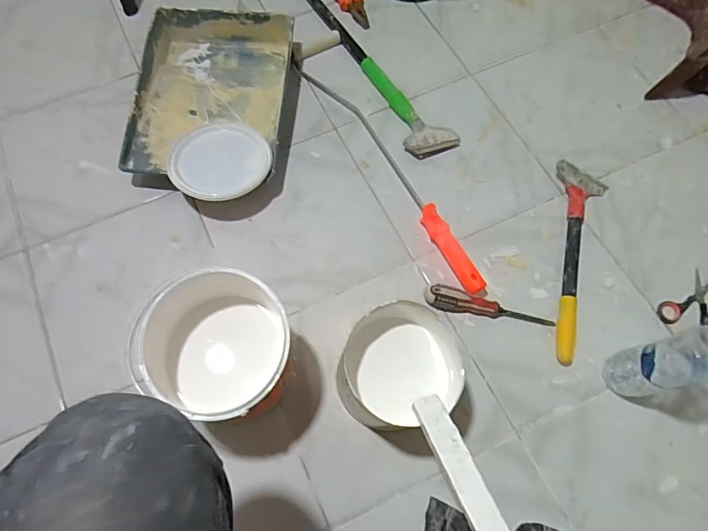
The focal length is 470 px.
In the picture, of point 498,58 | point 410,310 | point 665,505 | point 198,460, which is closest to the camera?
point 198,460

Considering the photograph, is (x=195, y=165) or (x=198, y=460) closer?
(x=198, y=460)

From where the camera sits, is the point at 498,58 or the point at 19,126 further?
the point at 498,58

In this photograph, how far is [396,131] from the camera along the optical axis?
0.900m

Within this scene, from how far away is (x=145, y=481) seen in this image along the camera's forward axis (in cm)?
26.4

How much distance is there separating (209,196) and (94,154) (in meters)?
0.272

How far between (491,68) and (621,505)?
79.0 cm

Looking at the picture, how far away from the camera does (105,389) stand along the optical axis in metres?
0.712

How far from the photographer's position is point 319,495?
677 millimetres

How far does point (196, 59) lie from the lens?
37.80 inches

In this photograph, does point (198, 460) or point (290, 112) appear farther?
point (290, 112)

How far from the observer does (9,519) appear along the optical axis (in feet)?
0.794

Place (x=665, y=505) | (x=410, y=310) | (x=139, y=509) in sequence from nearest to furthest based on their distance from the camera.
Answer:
(x=139, y=509), (x=410, y=310), (x=665, y=505)

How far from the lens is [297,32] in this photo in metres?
0.976

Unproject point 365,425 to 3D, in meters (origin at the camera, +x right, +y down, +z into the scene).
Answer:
(0.014, 0.236, 0.704)

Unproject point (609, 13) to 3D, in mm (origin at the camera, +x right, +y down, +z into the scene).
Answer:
(550, -552, 1092)

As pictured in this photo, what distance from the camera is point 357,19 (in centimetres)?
102.2

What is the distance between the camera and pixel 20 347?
69.6cm

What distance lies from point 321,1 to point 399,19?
0.577 feet

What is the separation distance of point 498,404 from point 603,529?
0.653 ft

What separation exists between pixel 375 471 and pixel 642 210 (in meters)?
0.642

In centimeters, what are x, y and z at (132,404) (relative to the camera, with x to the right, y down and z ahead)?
(-15.4, 9.6, 31.1)

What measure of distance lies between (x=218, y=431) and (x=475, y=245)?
0.509 m
